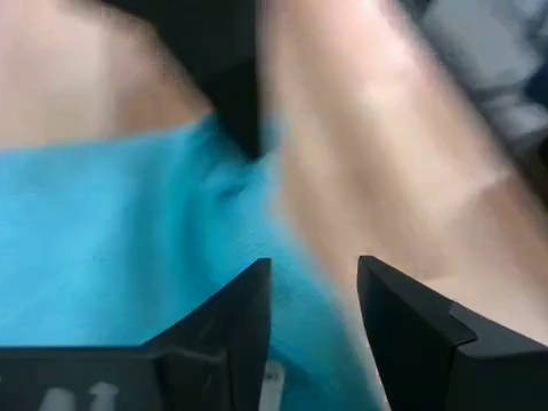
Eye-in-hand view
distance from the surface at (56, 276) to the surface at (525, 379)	0.14 metres
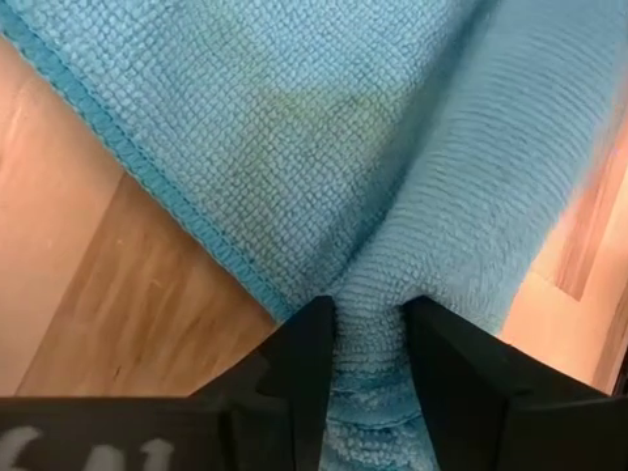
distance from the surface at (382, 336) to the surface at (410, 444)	0.03 metres
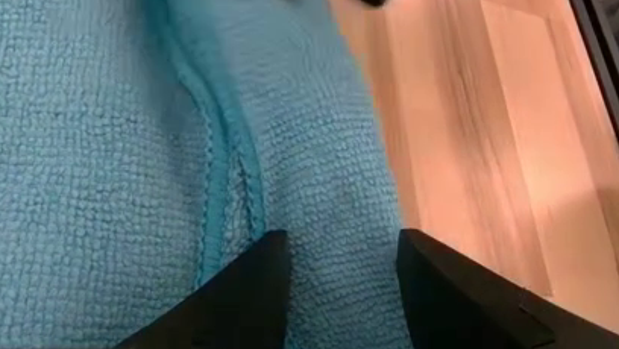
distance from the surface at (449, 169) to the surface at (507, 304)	0.07 metres
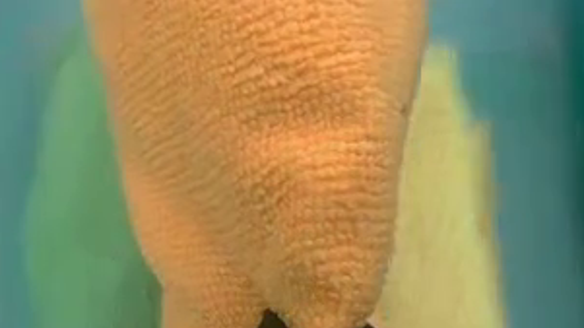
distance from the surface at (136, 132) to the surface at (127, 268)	0.11 metres
